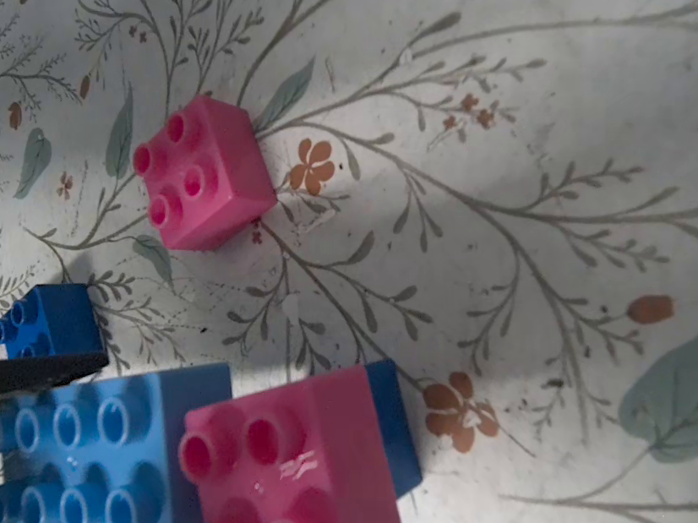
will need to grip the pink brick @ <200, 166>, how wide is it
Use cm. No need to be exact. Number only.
4
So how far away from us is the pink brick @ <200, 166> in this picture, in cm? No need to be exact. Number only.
16
